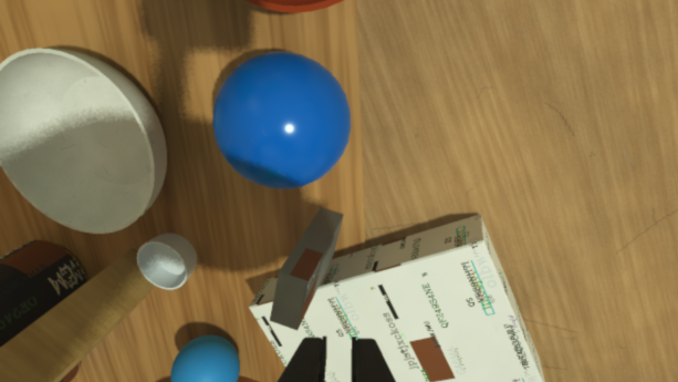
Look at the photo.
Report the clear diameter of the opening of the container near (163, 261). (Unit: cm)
3.0 cm

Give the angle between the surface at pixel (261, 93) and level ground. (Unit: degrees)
37 deg

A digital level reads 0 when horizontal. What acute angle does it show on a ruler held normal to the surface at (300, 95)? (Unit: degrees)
41 deg

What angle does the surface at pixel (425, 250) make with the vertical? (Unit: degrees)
1 deg

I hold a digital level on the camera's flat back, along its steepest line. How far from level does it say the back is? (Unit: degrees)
28 deg

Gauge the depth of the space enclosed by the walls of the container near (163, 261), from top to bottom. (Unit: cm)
1.1 cm

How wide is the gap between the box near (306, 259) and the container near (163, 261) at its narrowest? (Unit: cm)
7.2 cm

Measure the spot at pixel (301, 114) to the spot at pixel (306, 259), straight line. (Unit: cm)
6.4 cm

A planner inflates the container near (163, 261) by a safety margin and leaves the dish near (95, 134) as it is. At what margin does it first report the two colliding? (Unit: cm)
1.8 cm

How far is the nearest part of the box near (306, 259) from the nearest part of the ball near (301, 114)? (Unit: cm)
2.5 cm

